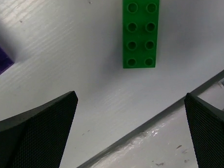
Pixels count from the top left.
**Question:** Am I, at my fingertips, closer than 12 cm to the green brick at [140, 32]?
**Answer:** yes

